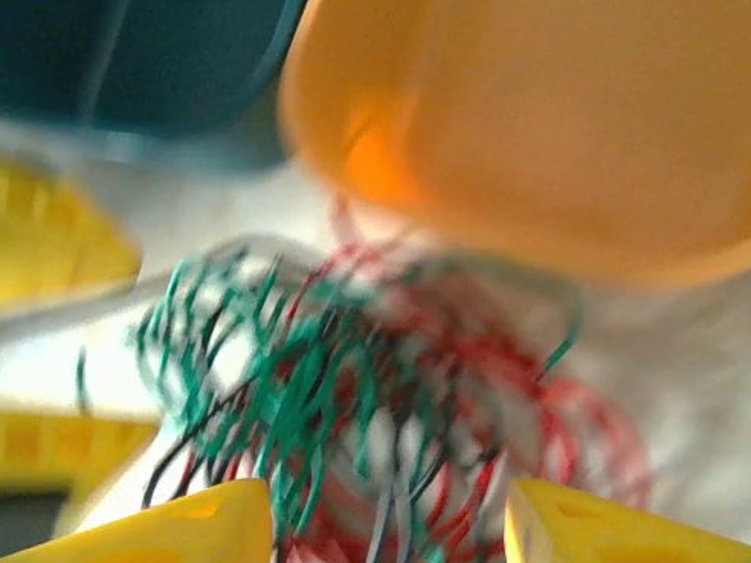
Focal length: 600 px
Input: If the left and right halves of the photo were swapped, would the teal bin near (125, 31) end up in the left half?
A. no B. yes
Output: A.
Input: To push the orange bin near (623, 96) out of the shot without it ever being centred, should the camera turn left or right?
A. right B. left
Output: B.
